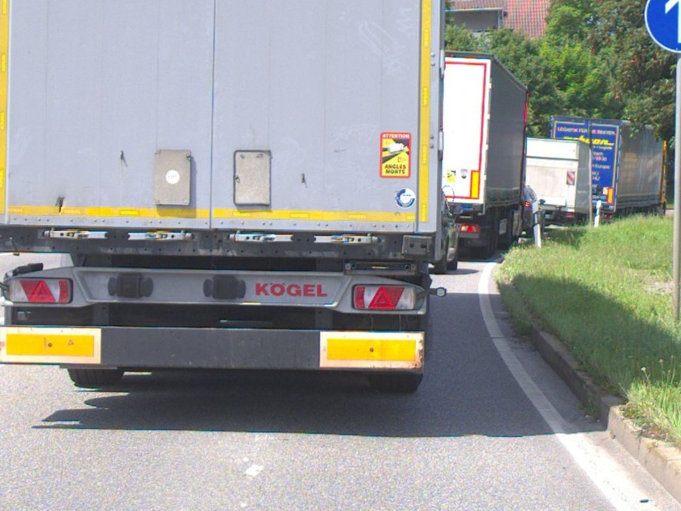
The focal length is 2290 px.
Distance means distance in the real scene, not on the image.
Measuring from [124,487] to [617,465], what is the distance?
273 cm

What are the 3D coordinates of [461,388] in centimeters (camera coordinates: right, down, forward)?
(84, 92, 1604)

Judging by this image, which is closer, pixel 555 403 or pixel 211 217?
pixel 211 217

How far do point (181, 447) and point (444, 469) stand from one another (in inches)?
57.2

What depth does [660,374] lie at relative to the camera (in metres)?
14.5

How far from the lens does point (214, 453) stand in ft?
39.6

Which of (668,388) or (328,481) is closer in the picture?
(328,481)

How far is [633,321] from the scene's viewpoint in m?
18.5

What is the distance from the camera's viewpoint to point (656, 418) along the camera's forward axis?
12.7 m

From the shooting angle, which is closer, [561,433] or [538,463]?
[538,463]

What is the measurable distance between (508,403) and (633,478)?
379cm

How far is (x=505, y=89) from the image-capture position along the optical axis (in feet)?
144

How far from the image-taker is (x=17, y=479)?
11044 mm

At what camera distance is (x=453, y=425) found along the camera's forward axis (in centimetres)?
1367

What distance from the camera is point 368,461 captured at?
473 inches

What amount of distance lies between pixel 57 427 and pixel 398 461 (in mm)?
2162

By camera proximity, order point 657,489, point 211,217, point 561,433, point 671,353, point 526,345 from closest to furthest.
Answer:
point 657,489
point 211,217
point 561,433
point 671,353
point 526,345

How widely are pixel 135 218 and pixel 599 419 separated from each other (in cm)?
336

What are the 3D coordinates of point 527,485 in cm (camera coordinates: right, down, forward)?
(90, 110, 1112)

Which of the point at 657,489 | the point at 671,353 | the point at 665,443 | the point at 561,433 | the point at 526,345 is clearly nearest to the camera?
the point at 657,489

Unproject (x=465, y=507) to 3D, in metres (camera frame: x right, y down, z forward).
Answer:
(0.57, 1.13, 10.39)

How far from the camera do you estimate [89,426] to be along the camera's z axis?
43.0 feet

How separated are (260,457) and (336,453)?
0.48 meters
